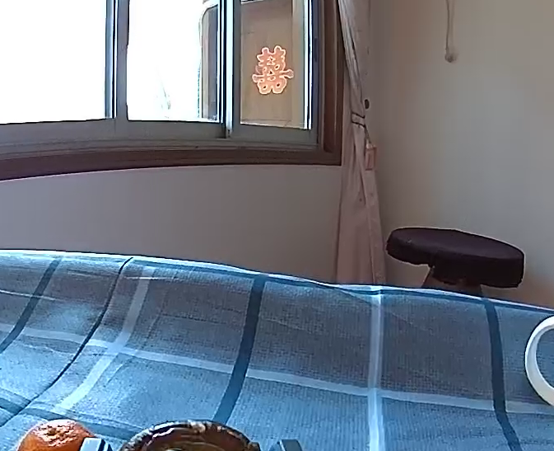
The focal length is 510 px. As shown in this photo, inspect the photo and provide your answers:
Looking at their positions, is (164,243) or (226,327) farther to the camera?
(164,243)

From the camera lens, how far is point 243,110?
2.101m

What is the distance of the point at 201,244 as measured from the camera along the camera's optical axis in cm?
182.5

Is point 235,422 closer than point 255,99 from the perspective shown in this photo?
Yes

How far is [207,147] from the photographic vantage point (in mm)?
1816

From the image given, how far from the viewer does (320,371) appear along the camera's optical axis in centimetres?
38.2

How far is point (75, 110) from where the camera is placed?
4.835 ft

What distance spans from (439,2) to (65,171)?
2033 millimetres

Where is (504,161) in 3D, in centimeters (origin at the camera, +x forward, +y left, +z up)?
(227.3, -110.4, 34.7)

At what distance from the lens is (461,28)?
2.314 meters

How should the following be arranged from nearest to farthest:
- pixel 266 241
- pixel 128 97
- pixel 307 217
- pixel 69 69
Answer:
1. pixel 69 69
2. pixel 128 97
3. pixel 266 241
4. pixel 307 217

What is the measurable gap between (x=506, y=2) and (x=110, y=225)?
2.115 m

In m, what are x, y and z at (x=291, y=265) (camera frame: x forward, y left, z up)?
(2.283, -0.067, -0.181)

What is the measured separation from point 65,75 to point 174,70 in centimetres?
45.9

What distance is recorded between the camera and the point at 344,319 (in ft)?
1.355

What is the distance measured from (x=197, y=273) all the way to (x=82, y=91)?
49.52 inches

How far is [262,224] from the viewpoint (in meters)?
2.088

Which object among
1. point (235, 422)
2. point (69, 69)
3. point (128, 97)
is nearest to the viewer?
point (235, 422)

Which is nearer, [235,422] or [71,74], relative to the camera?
[235,422]

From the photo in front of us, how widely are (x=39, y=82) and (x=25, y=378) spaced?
4.168 feet

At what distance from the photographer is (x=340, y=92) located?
2419mm

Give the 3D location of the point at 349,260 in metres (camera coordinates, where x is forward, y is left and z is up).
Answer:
(2.507, -0.362, -0.169)

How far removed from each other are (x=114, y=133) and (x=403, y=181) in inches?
61.49
